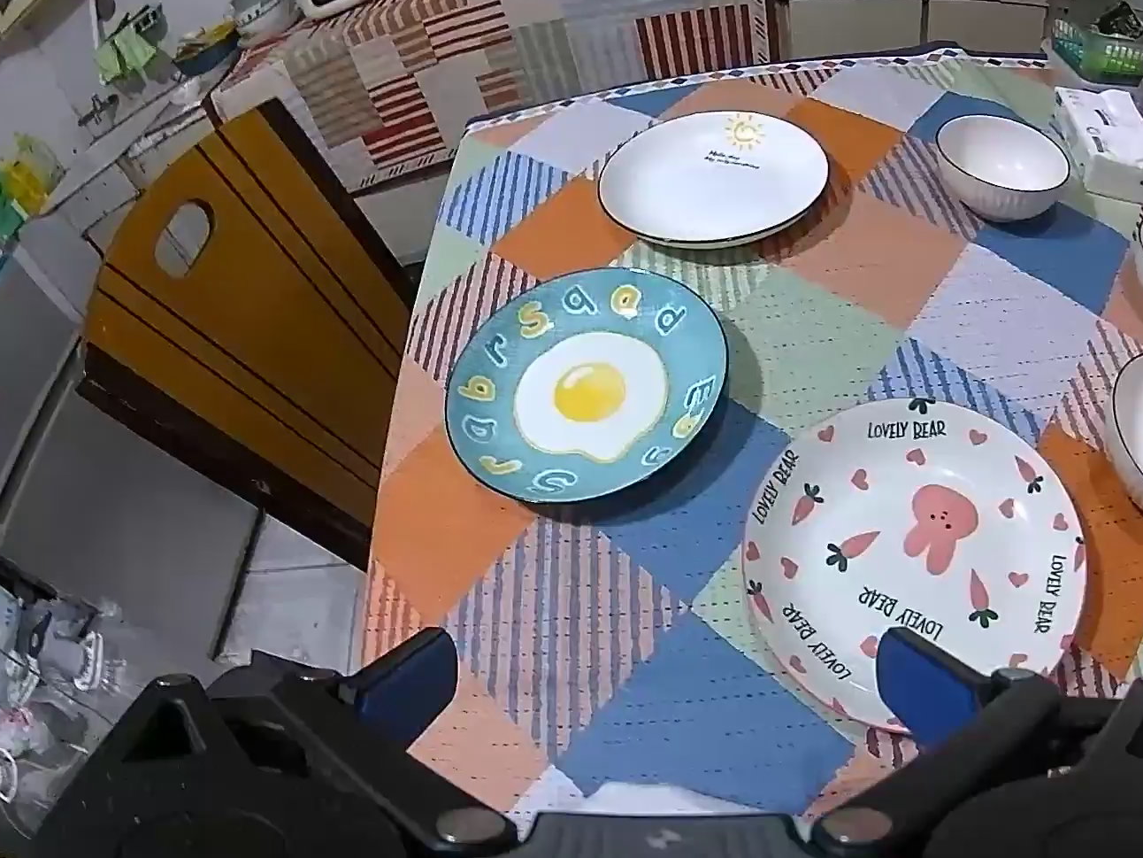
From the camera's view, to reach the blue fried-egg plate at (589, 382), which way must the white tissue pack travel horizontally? Left.
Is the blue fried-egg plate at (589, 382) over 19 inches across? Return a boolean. False
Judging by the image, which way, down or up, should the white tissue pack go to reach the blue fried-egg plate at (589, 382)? Down.
